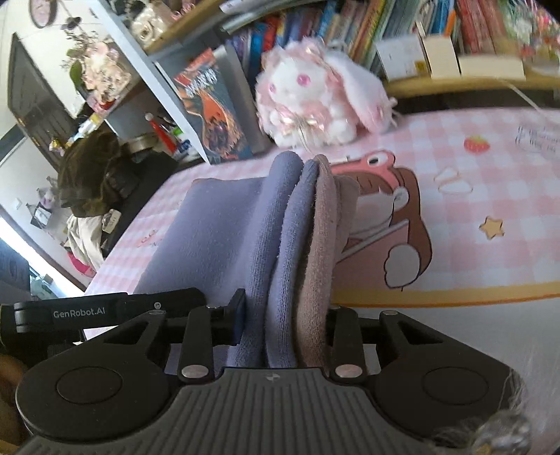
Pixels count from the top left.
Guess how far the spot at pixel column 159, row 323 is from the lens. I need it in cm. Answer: 7.5 centimetres
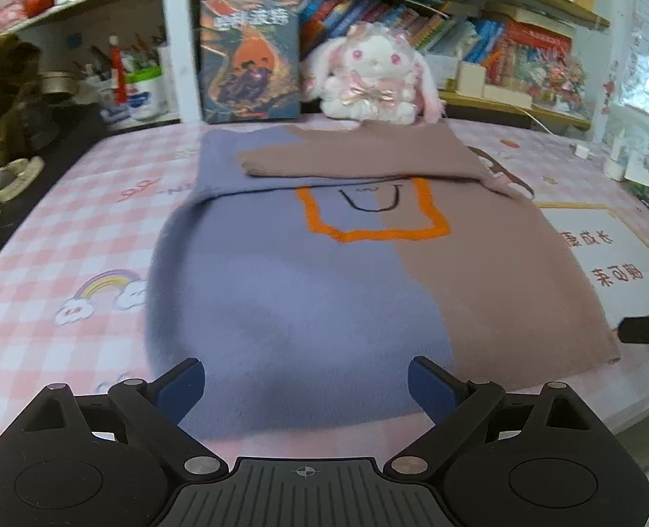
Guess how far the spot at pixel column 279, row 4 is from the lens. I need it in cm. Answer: 44.9 centimetres
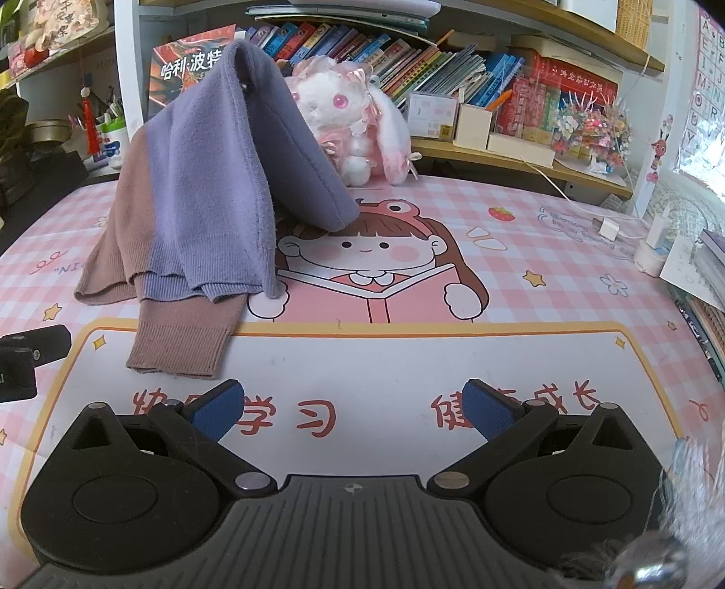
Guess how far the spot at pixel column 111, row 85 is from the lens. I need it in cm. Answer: 53.0 centimetres
